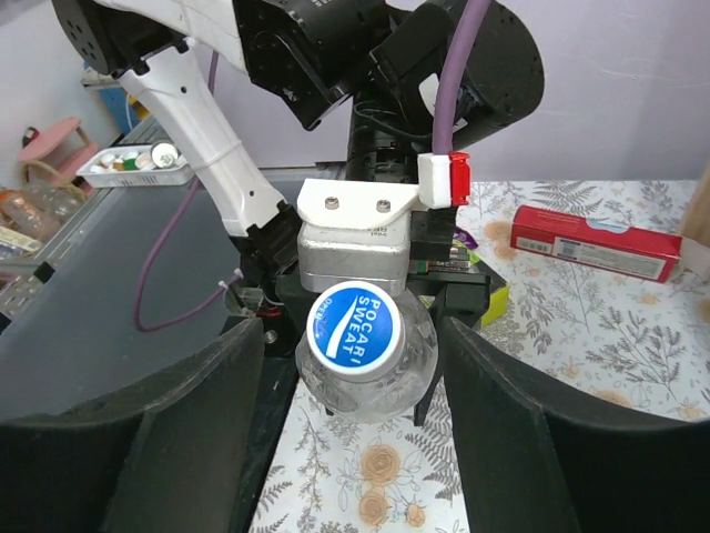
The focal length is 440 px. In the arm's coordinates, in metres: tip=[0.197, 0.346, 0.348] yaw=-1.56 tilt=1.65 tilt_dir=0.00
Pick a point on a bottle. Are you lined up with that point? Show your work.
Bottle: pixel (368, 350)
Going straight down, the gripper lands at: (351, 327)
Gap right in the image ≈ 0.008 m
Gap up in the image ≈ -0.020 m
Image right, in the arm's axes = (cos(yaw), sin(yaw)) = (cos(-1.56), sin(-1.56)) = (0.011, -1.000)
Image up, in the arm's axes = (-sin(yaw), cos(yaw)) = (1.000, 0.011)
Move = gap right × image right + gap up × image up = 0.008 × (0.011, -1.000) + (-0.020) × (1.000, 0.011) = (-0.020, -0.008) m
New position = tip + move = (0.197, 0.346) + (-0.020, -0.008) = (0.177, 0.338) m
Distance to move = √((-0.020)² + (-0.008)²) = 0.022 m
Lined up (within 0.02 m)? 0.022 ≥ 0.02, so no
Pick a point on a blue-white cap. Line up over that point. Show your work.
Blue-white cap: pixel (353, 328)
Going straight down, the gripper lands at: (351, 327)
Gap right in the image ≈ 0.004 m
Gap up in the image ≈ -0.014 m
Image right, in the arm's axes = (cos(yaw), sin(yaw)) = (cos(-1.56), sin(-1.56)) = (0.011, -1.000)
Image up, in the arm's axes = (-sin(yaw), cos(yaw)) = (1.000, 0.011)
Move = gap right × image right + gap up × image up = 0.004 × (0.011, -1.000) + (-0.014) × (1.000, 0.011) = (-0.014, -0.004) m
New position = tip + move = (0.197, 0.346) + (-0.014, -0.004) = (0.183, 0.342) m
Distance to move = √((-0.014)² + (-0.004)²) = 0.015 m
Lined up already (within 0.02 m)? 0.015 < 0.02, so yes
